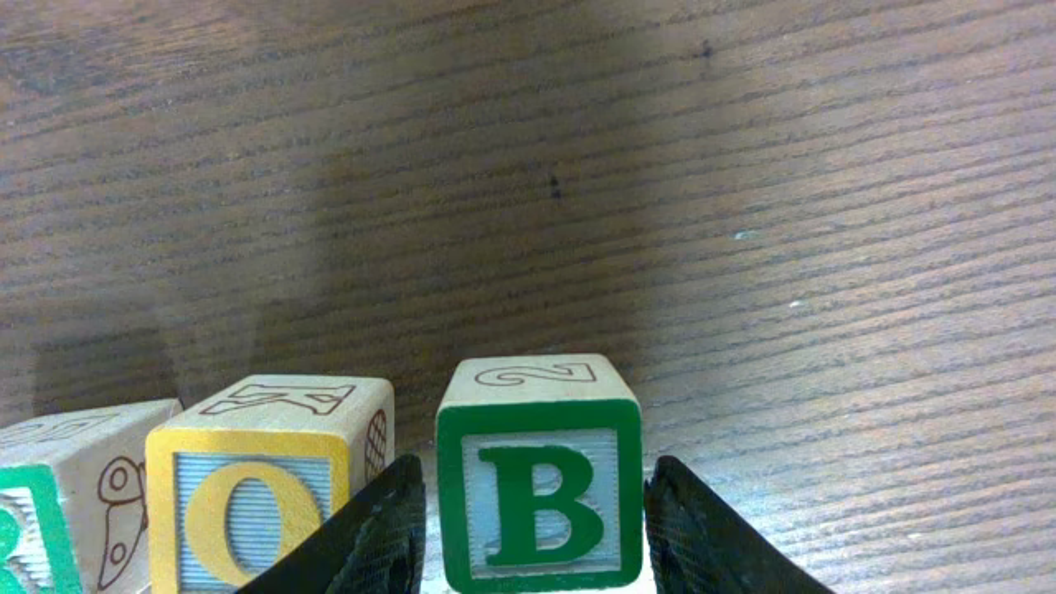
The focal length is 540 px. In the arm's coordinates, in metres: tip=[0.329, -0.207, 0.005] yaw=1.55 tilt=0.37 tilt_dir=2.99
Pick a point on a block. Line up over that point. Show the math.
Block: pixel (540, 414)
Where the gripper would land: (526, 487)
Gap right in the picture ≈ 0.001 m
Gap up in the picture ≈ 0.018 m
Picture right, in the arm's axes = (cos(yaw), sin(yaw)) = (cos(1.55), sin(1.55)) = (0.021, 1.000)
Picture up, in the arm's axes = (-sin(yaw), cos(yaw)) = (-1.000, 0.021)
Move = gap right × picture right + gap up × picture up = 0.001 × (0.021, 1.000) + 0.018 × (-1.000, 0.021) = (-0.018, 0.001) m
New position = tip + move = (0.329, -0.207) + (-0.018, 0.001) = (0.311, -0.206) m
Length of the move = √((-0.018)² + 0.001²) = 0.018 m
Lined up before moving (within 0.02 m)? 0.018 < 0.02, so yes
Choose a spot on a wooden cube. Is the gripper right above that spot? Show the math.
Wooden cube: pixel (71, 452)
Where the gripper would land: (526, 487)
Gap right in the picture ≈ -0.069 m
Gap up in the picture ≈ 0.011 m
Picture right, in the arm's axes = (cos(yaw), sin(yaw)) = (cos(1.55), sin(1.55)) = (0.021, 1.000)
Picture up, in the arm's axes = (-sin(yaw), cos(yaw)) = (-1.000, 0.021)
Move = gap right × picture right + gap up × picture up = -0.069 × (0.021, 1.000) + 0.011 × (-1.000, 0.021) = (-0.012, -0.069) m
New position = tip + move = (0.329, -0.207) + (-0.012, -0.069) = (0.317, -0.276) m
Length of the move = √((-0.012)² + (-0.069)²) = 0.070 m
Lined up (within 0.02 m)? 0.070 ≥ 0.02, so no
